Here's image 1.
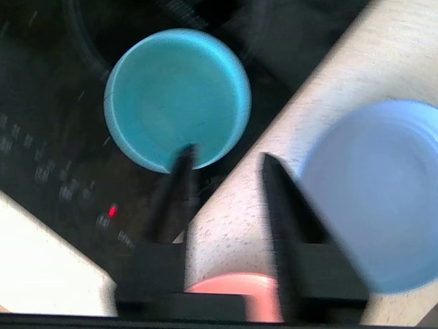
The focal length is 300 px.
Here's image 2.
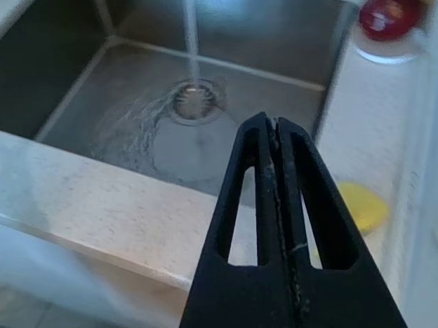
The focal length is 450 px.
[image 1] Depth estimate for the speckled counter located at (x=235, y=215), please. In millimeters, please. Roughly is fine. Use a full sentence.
The speckled counter located at (x=235, y=215) has a depth from the camera of 312 mm.
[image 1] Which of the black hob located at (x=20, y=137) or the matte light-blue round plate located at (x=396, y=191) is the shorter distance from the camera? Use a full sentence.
Of the black hob located at (x=20, y=137) and the matte light-blue round plate located at (x=396, y=191), the lower depth value goes to the black hob.
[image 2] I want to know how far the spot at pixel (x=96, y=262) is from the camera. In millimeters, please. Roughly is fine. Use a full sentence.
The range from the camera to the spot at pixel (x=96, y=262) is 517 mm.
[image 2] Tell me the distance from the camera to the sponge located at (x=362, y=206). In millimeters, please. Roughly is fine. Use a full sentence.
The sponge located at (x=362, y=206) has a depth from the camera of 506 mm.
